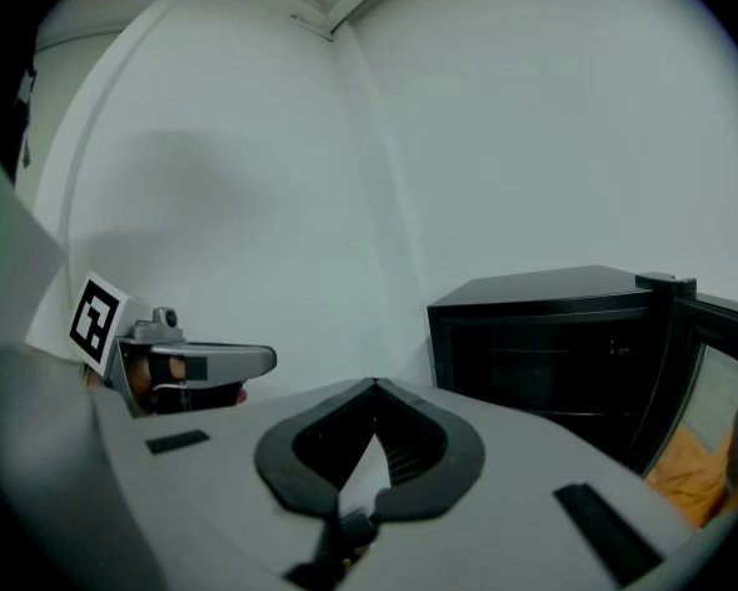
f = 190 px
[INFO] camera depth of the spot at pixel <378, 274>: 0.72 m.
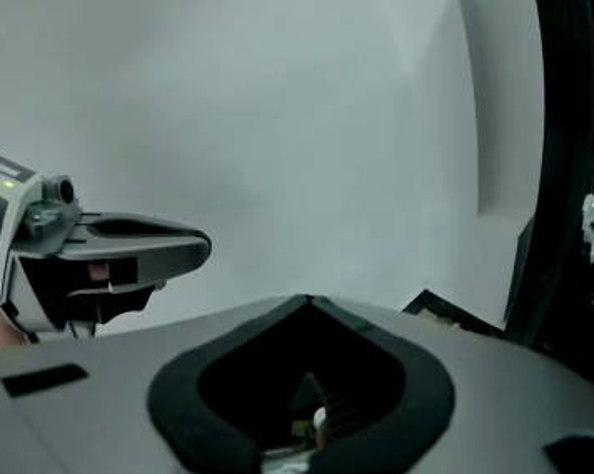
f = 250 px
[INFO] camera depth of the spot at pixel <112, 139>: 0.28 m.
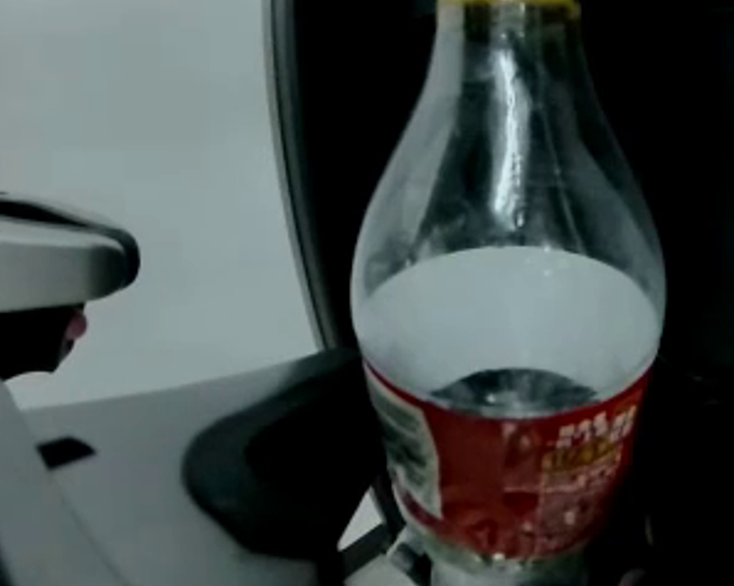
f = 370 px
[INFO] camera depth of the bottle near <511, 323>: 0.05 m.
